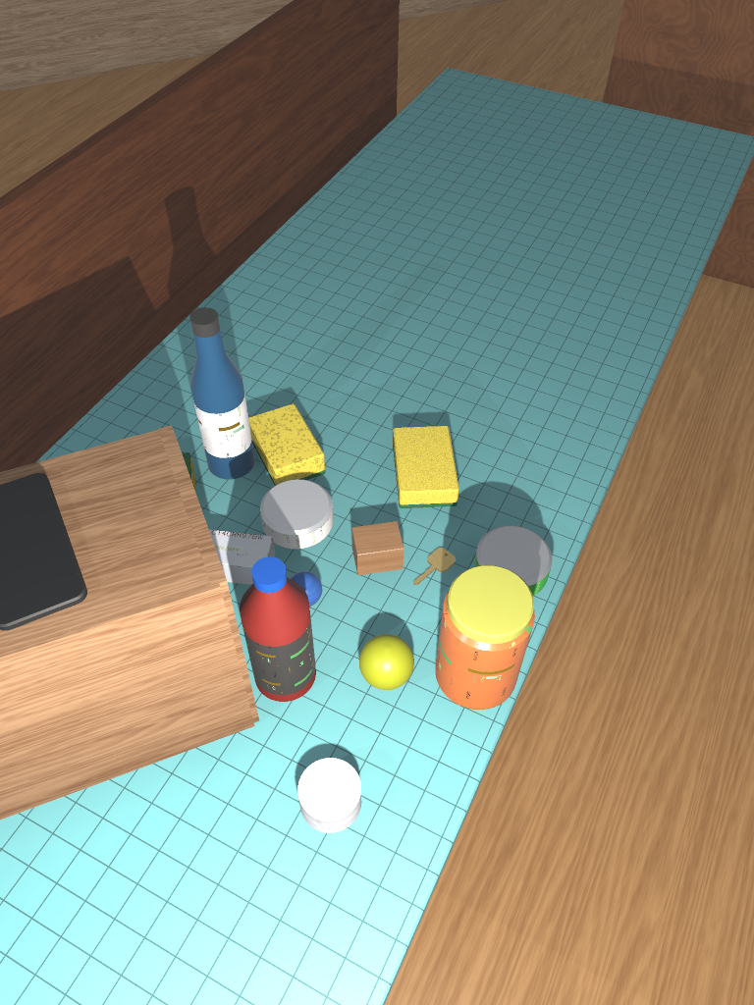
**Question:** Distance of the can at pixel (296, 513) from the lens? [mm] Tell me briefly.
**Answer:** 967 mm from the camera.

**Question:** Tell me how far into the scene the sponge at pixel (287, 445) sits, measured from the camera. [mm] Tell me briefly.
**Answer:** It's about 1034 mm away.

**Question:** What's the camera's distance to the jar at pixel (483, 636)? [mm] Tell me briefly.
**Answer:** 741 mm or so.

